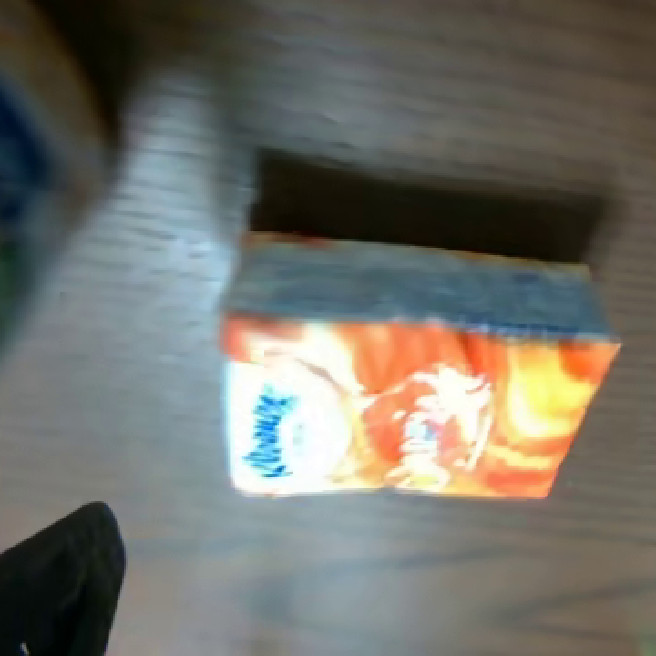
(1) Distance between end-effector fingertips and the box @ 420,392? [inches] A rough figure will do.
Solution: around 1 in
